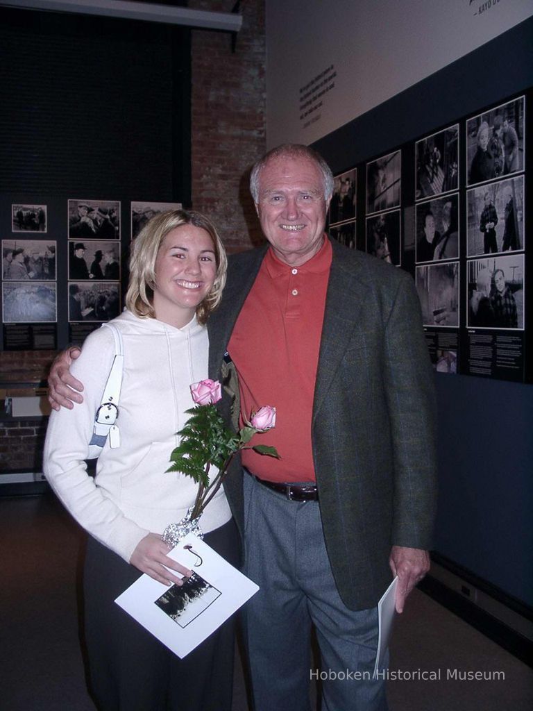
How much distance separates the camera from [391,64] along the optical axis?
387 centimetres

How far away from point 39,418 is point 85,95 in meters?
3.13

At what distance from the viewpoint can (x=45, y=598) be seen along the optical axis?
3.68 meters

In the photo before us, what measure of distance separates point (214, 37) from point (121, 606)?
586 cm

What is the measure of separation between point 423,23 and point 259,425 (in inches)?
119

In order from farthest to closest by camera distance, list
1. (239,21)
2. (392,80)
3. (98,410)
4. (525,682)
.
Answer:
(239,21) > (392,80) > (525,682) > (98,410)

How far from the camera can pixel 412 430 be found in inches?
70.1

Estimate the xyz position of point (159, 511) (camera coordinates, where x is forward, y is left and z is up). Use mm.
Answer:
(1624, 285, -414)

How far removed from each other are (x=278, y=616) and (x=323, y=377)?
0.81m

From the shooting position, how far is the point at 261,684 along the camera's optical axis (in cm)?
198

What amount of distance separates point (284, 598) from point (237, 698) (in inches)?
44.1

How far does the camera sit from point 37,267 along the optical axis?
584 centimetres

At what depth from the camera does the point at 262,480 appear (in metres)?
1.92

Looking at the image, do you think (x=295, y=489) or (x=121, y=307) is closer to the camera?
(x=295, y=489)

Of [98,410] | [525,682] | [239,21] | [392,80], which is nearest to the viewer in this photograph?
[98,410]

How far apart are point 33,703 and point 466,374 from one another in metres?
2.60

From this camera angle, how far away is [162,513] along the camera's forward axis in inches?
64.1

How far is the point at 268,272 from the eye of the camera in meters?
2.06

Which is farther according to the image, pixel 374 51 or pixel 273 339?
pixel 374 51

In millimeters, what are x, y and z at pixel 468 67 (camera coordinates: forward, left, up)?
(3148, -1043, 1483)

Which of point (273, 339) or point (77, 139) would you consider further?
point (77, 139)

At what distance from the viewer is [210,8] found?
236 inches

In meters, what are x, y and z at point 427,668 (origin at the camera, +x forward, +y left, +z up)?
(2.90, -0.77, -1.48)
